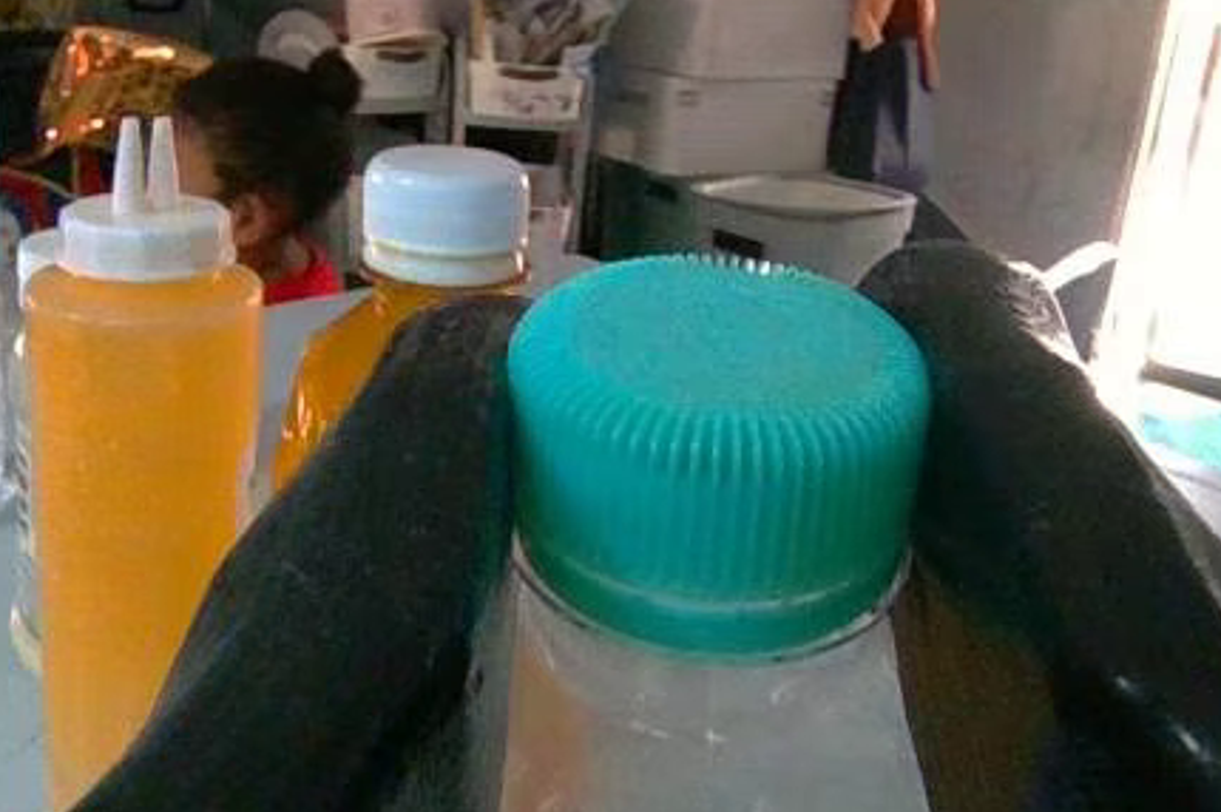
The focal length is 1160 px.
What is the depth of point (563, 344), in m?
0.080
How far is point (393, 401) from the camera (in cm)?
7.3
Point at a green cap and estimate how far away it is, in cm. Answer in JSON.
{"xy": [722, 418], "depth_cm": 7.2}
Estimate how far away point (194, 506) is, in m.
0.260
